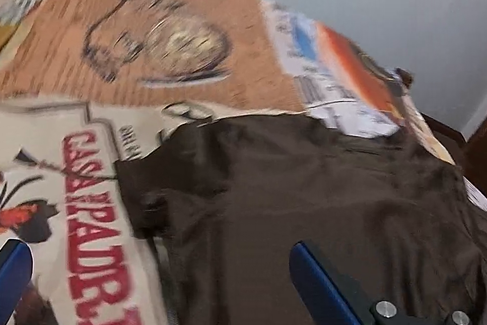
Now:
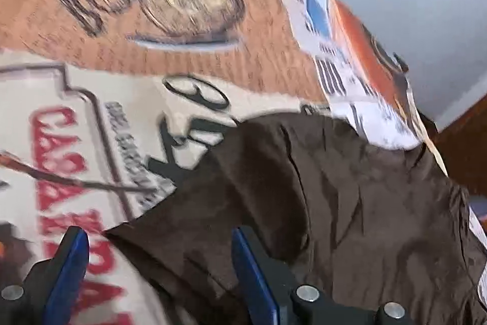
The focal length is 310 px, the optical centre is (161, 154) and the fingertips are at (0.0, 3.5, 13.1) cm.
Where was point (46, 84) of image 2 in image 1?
[73, 117]
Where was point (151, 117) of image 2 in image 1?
[153, 134]
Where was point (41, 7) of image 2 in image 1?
[67, 62]
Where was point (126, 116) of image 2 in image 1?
[134, 135]
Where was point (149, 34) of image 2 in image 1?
[153, 76]
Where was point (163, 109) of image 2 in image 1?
[162, 127]
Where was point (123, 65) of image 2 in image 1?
[132, 100]
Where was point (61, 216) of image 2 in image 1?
[82, 195]
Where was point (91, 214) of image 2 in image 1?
[104, 194]
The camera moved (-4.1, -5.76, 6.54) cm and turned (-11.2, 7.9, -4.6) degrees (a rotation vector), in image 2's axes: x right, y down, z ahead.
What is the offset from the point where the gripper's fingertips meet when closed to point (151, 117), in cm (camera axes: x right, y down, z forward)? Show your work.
Match in image 1: (153, 134)
Lens distortion: small
Without the rotation = (153, 134) rotated by (11.2, -7.9, 4.6) degrees = (113, 68)
Shift in y = 68 − 117 = -49 px
Pixels from centre = 68 − 154 = -86 px
Depth = (focal length × move down − pixels from centre × move ahead) ÷ shift = (310 × (-5.76) − (-86) × 6.54) ÷ (-49) = (-1785.6 − (-562.44)) ÷ (-49) = -1223.16 ÷ (-49) = 25.0 cm
Right of the camera = (x − centre x) × depth ÷ focal length = (151 − 161) × 25.0 ÷ 310 = -0.8 cm
Down from the camera = (y − centre y) × depth ÷ focal length = (117 − 154) × 25.0 ÷ 310 = -3.0 cm
From the fingertips = (right, down, depth) − fingertips = (-0.8, -3.0, 25.0) − (0.0, 3.5, 13.1) = (-0.8, -6.5, 11.9) cm
If I closed now, would that point be between the fingertips? no
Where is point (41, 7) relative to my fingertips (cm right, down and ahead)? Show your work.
Match in image 1: (67, 62)
Lens distortion: too large to triangulate
Depth by eye ≈ 27.8 cm
Right of the camera ≈ -12.4 cm
Down from the camera ≈ -15.2 cm
From the fingertips = (right, down, depth) − fingertips = (-12.4, -15.2, 27.8) − (0.0, 3.5, 13.1) = (-12.4, -18.7, 14.7) cm
If I closed now, would that point be between the fingertips? no
